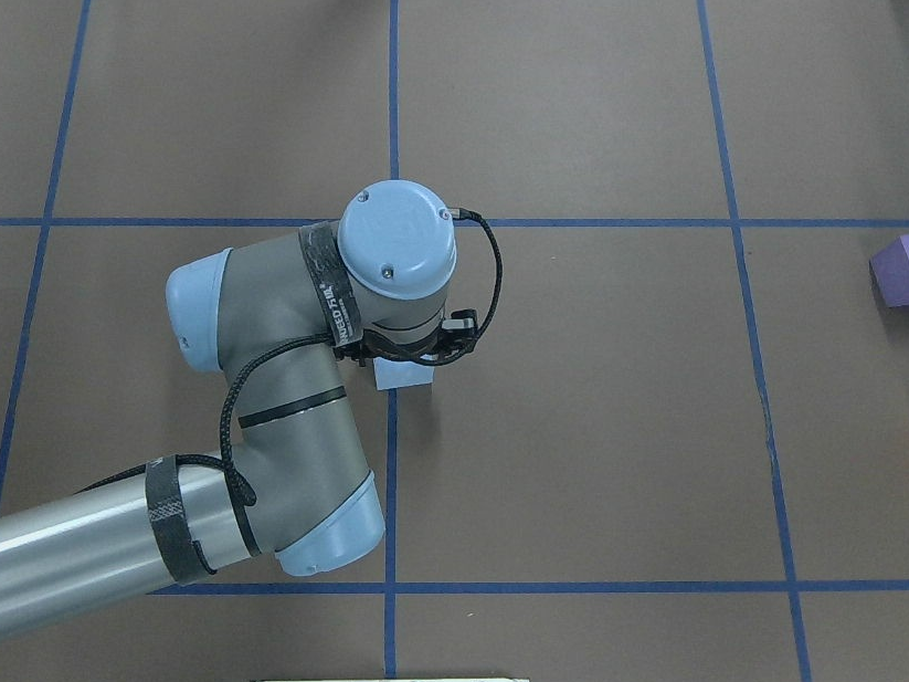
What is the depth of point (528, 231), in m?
0.90
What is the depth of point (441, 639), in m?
0.74
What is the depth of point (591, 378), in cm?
83.3
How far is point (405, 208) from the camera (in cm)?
49.4
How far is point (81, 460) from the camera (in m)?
0.80
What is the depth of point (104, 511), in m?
0.48
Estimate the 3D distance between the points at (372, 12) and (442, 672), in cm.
78.9
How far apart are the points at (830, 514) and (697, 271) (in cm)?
28.9
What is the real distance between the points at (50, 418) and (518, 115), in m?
0.64
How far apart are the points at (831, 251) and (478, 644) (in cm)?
59.3
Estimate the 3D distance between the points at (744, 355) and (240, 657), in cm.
61.0
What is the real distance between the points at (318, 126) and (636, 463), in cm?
53.7
